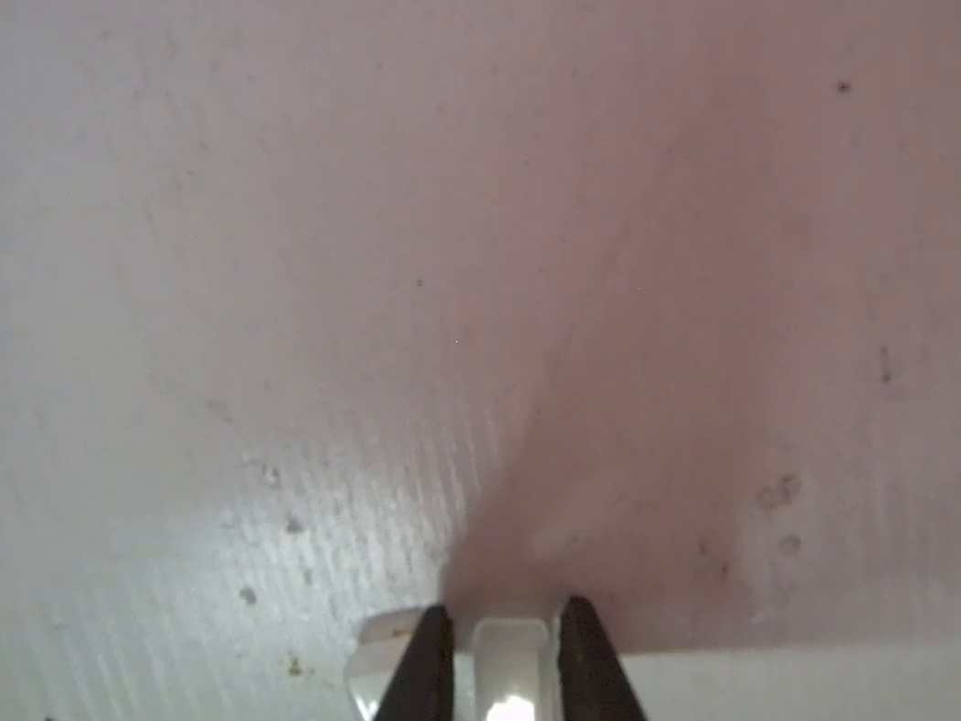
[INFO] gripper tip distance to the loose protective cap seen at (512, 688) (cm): 0.8
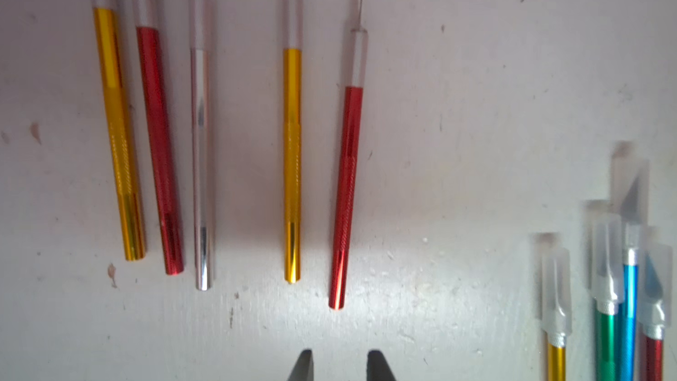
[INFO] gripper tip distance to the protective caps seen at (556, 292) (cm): 11.7
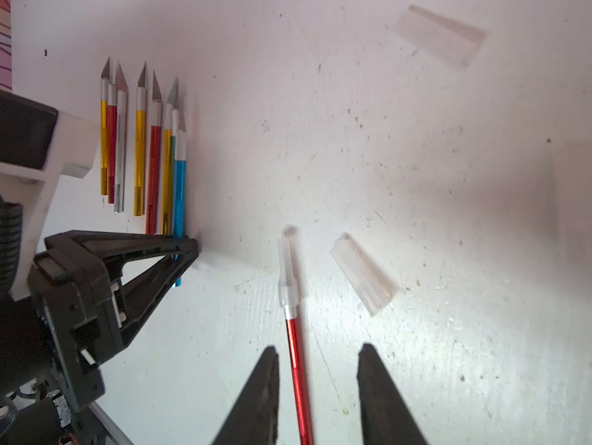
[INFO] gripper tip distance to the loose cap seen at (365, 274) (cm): 8.0
